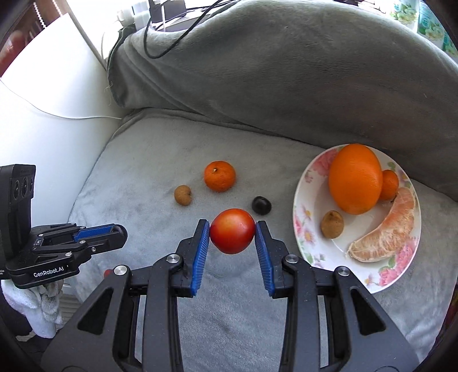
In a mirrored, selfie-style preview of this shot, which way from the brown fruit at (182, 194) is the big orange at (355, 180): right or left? Left.
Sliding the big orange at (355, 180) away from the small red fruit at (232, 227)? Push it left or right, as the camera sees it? Right.
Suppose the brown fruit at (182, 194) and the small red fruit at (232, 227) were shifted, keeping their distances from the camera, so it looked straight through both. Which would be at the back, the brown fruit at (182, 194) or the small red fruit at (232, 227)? The brown fruit.
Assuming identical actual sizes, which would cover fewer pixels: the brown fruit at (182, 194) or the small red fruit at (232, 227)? The brown fruit.
